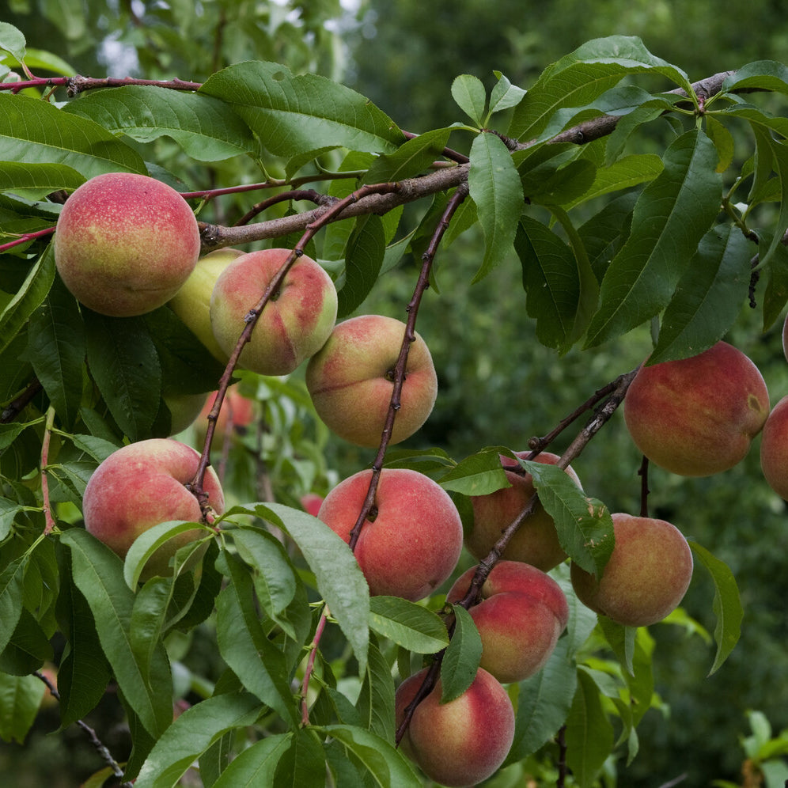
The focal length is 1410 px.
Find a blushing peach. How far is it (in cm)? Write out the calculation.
Position in the image: (398, 530)
Endpoints: (342, 481), (447, 576)
Span in pixels = √((447 − 342)² + (576 − 481)²) = 142 px
Actual span ≈ 6.8 cm
Distance = focal length × actual span / span in pixels = 1410 × 6.8 / 142 = 67.5 cm
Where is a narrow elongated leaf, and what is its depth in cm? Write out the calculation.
Position in the image: (661, 238)
Endpoints: (592, 346), (710, 140)
Span in pixels = √((710 − 592)² + (346 − 140)²) = 237 px
Actual span ≈ 10.9 cm
Distance = focal length × actual span / span in pixels = 1410 × 10.9 / 237 = 64.8 cm
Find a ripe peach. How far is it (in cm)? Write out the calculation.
Position in the image: (697, 411)
Endpoints: (632, 435), (765, 386)
Span in pixels = √((765 − 632)² + (435 − 386)²) = 142 px
Actual span ≈ 7.4 cm
Distance = focal length × actual span / span in pixels = 1410 × 7.4 / 142 = 73.5 cm
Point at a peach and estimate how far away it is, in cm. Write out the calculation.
Position in the image: (125, 244)
Endpoints: (66, 286), (185, 201)
Span in pixels = √((185 − 66)² + (286 − 201)²) = 146 px
Actual span ≈ 6.8 cm
Distance = focal length × actual span / span in pixels = 1410 × 6.8 / 146 = 65.7 cm
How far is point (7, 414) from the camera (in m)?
0.708
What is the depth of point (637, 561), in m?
0.729
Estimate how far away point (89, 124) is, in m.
0.698
